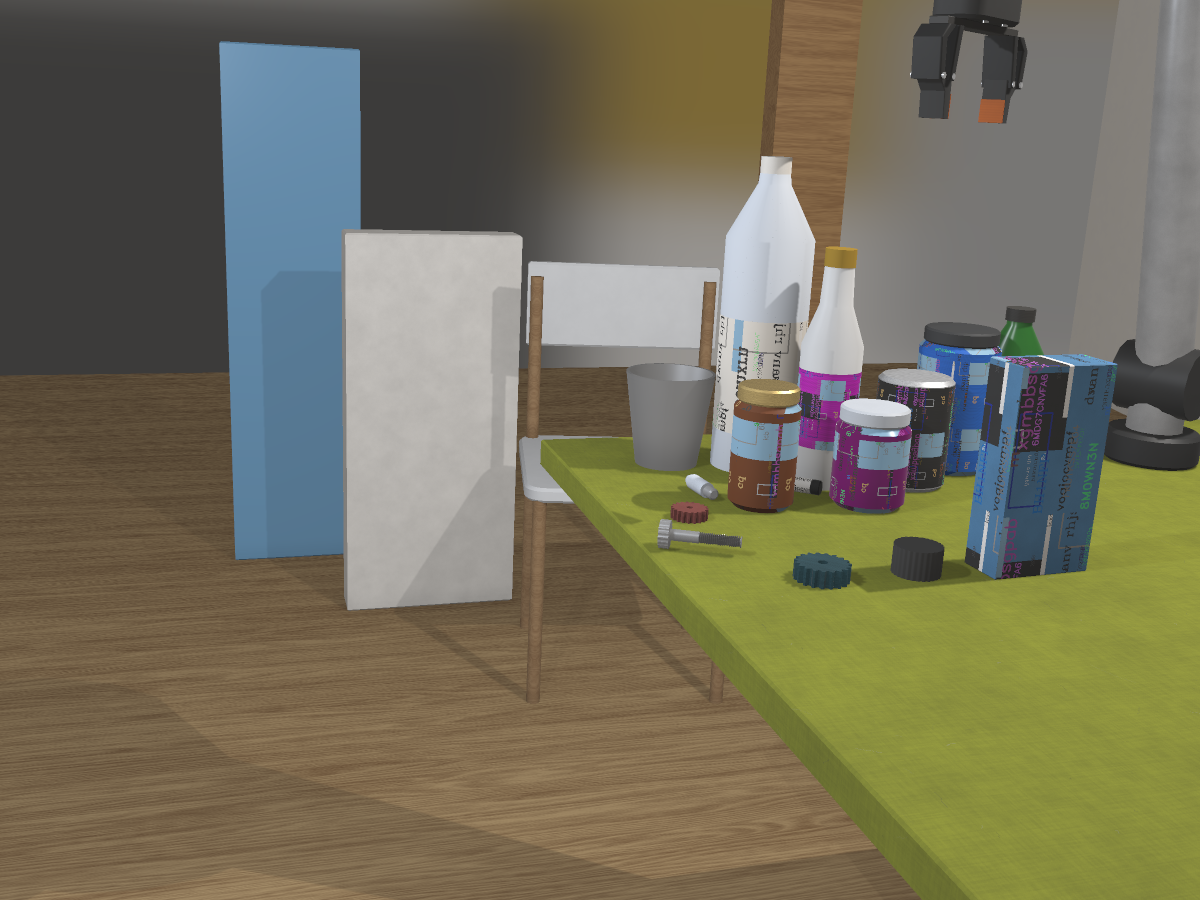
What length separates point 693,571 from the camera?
100.5cm

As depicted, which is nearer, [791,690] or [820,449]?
[791,690]

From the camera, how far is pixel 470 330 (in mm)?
2918

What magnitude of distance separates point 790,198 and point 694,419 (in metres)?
0.23

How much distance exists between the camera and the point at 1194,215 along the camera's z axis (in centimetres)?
129.5

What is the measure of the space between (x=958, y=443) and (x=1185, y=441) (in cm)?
27.0

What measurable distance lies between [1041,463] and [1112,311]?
197.91 inches

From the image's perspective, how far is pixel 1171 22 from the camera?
4.059 ft

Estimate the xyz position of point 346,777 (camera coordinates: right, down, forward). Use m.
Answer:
(-0.455, 0.587, 2.282)

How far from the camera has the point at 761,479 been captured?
114.5cm

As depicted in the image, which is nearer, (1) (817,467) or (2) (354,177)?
(1) (817,467)

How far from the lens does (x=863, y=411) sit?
115.2 centimetres

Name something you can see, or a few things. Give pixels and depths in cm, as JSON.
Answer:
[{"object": "gear", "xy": [689, 512], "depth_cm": 111.9}]

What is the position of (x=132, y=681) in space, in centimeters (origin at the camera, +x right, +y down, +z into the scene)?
(-95.9, 47.5, 261.0)

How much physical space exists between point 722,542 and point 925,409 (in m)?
0.30

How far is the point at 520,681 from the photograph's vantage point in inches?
106.00

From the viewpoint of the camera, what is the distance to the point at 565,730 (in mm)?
2491

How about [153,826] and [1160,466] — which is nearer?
[1160,466]
